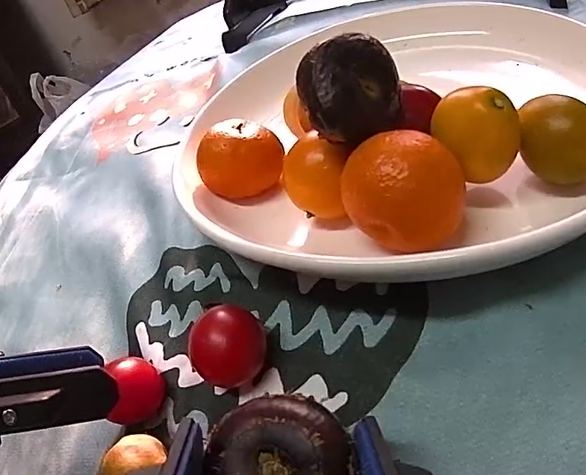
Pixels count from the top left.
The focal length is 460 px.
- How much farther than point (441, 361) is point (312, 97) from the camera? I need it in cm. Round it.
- approximately 2 cm
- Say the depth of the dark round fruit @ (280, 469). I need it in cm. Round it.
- approximately 10 cm
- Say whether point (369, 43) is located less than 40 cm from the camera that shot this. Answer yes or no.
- yes
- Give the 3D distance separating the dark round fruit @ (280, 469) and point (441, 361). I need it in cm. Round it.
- approximately 7 cm
